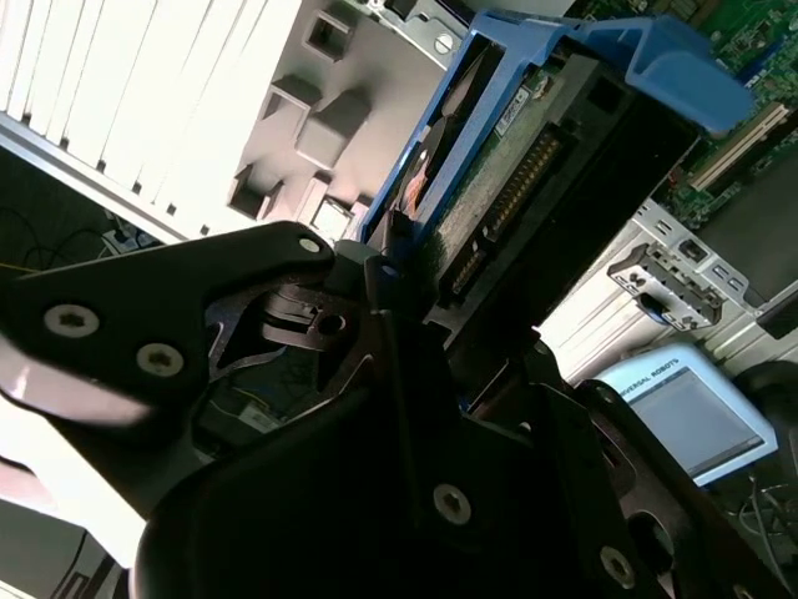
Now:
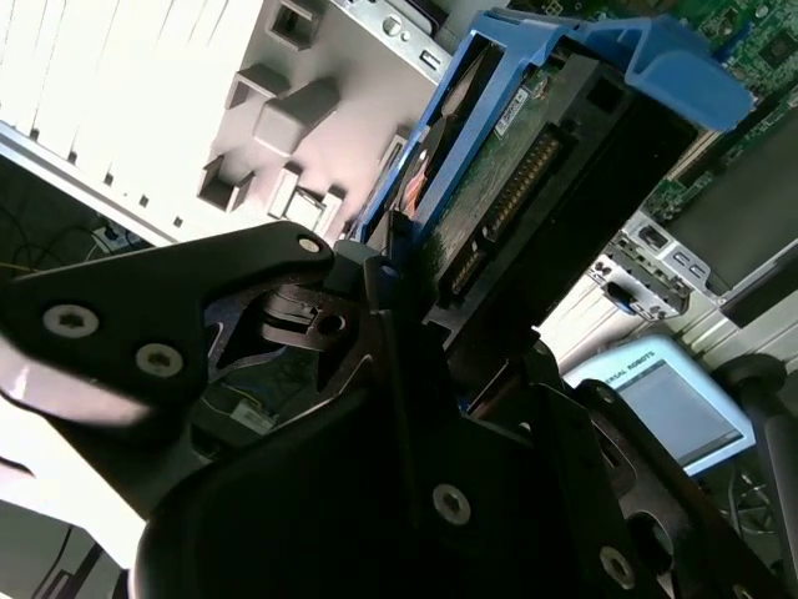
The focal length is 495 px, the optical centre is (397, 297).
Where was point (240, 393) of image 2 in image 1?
[248, 395]
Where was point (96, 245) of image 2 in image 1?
[106, 247]
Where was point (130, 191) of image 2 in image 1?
[158, 199]
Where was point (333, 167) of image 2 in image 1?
[362, 177]
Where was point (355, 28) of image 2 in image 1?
[394, 40]
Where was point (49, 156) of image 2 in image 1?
[77, 164]
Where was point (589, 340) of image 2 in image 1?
[611, 346]
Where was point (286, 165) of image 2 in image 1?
[315, 174]
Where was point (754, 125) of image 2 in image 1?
[785, 136]
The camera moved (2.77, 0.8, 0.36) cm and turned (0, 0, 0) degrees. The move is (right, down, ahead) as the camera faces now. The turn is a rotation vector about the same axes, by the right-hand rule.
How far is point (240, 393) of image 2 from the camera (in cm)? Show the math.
Same point in image 1: (248, 395)
Lens distortion: small
Corrected for the turn = (248, 395) rotated by (0, 0, 0) degrees = (248, 395)
Shift in x = 248 - 240 = 8 px, too small to triangulate
Depth by eye ≈ 180.0 cm
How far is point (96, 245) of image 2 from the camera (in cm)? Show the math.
Same point in image 1: (106, 247)
Lens distortion: small
Corrected for the turn = (106, 247) rotated by (0, 0, 0) degrees = (106, 247)
Shift in x = 106 - 96 = 10 px
Pixels from centre = 106 - 397 = -291 px
Depth = (focal length × move right - pixels from centre × move ahead) / shift = (495 × 2.77 - (-291) × 0.36) / 10 = (1371.15 - (-104.76)) / 10 = 1475.91 / 10 = 147.6 cm
